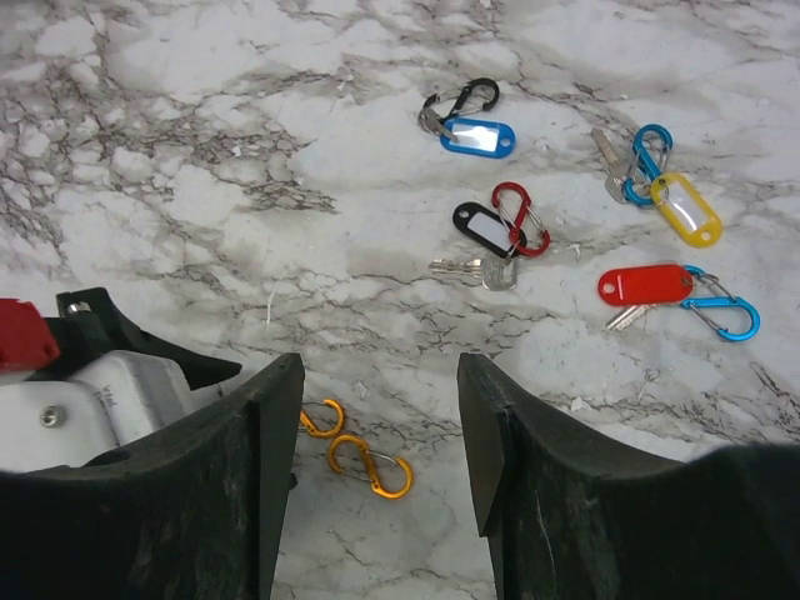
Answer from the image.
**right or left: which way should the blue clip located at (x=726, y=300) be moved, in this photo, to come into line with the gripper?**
left

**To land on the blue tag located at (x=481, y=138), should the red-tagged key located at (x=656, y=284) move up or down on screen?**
up

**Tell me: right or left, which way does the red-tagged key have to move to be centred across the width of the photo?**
left

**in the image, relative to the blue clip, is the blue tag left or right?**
left

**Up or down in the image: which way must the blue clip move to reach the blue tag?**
up

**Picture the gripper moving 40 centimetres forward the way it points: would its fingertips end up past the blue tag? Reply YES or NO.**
YES

